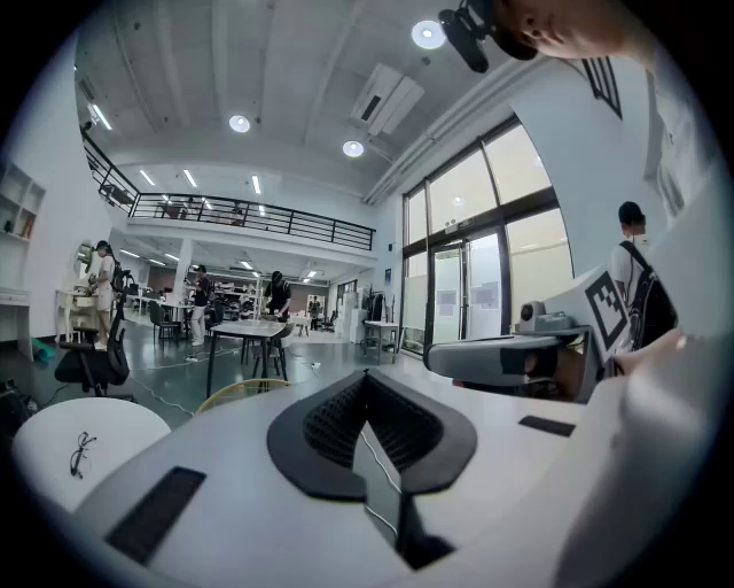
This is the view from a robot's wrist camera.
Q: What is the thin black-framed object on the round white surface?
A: A pair of glasses
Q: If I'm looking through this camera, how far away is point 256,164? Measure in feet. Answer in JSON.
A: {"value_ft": 12.2}
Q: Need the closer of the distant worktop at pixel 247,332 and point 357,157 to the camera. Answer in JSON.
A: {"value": "distant worktop at pixel 247,332"}
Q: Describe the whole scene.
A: A fisheye view shows a large, high-ceilinged workspace with white walls, tall windows and an upper level with a railing. Several people stand around among tables and chairs, and one person leans in close at the upper right. Black gripper jaws are in the foreground.
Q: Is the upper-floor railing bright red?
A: No, the upper-floor railing is black.
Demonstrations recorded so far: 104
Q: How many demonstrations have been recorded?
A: 104 demonstrations
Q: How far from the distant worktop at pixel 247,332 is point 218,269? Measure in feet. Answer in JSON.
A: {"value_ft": 20.1}
